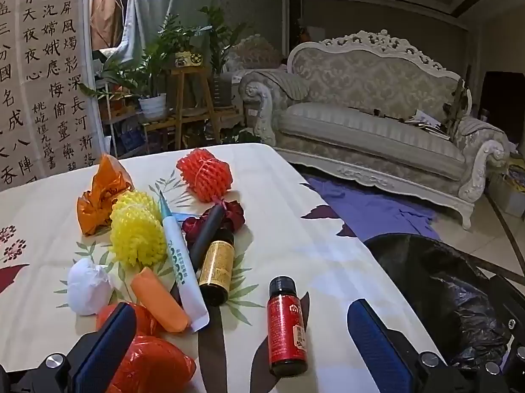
Input: The red bottle: how wide, in cm?
Output: 2
Input: Who is nearer to the camera, the red bottle or the orange bag at (110, 180)?
Output: red bottle
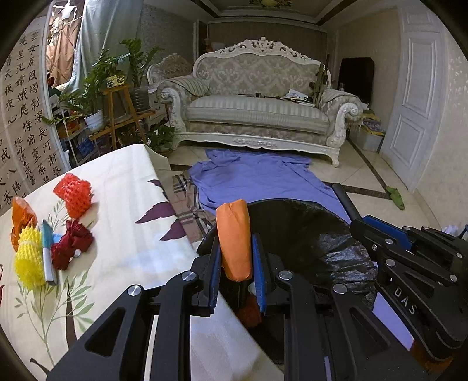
Input: The orange plastic bag at (233, 222): how wide, in cm?
Output: 2
